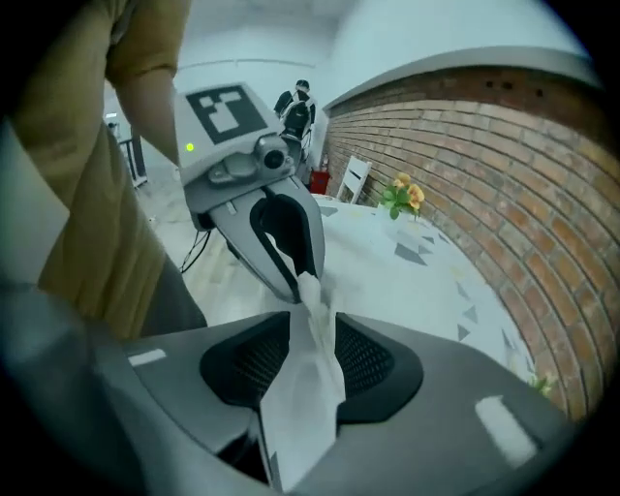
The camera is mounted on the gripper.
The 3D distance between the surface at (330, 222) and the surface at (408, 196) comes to 18.5 centimetres.
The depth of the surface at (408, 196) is 27.2 centimetres.
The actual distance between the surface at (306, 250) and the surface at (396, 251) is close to 26.3 centimetres.
